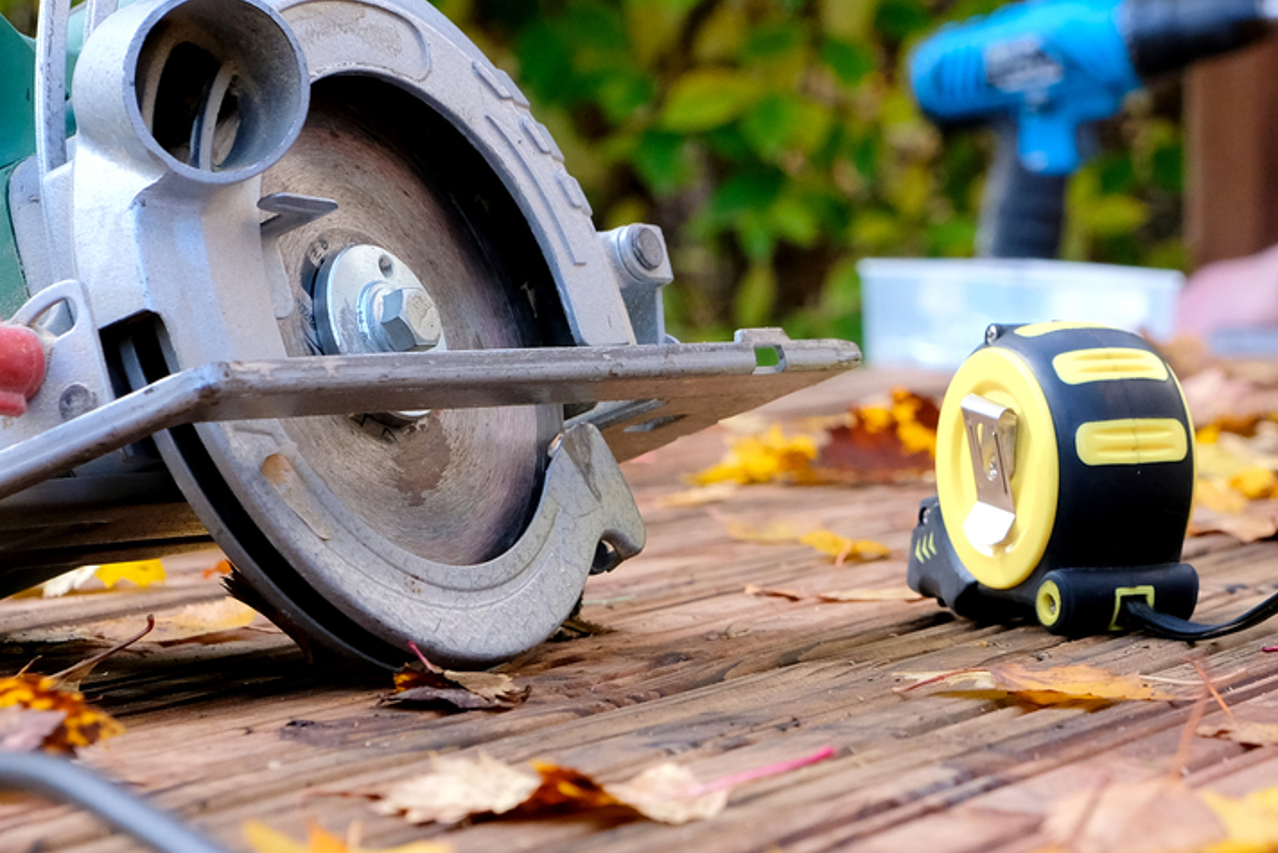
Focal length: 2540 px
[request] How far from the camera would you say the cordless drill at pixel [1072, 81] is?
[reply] ~55.5 inches
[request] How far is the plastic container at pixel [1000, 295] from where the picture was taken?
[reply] ~54.1 inches
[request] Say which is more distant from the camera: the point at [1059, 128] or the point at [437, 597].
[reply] The point at [1059, 128]
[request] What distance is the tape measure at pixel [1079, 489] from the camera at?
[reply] ~28.0 inches
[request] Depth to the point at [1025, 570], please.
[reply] ~28.7 inches
